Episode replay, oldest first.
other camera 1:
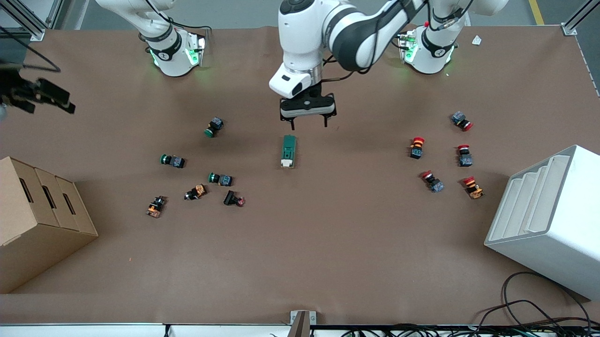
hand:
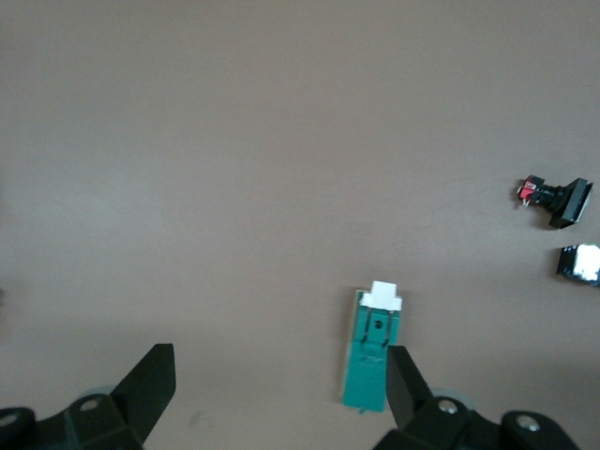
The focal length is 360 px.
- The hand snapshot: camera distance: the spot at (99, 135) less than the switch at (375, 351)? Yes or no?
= No.
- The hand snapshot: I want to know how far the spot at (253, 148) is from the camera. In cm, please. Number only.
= 44.2
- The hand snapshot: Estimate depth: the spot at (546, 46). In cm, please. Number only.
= 43.9
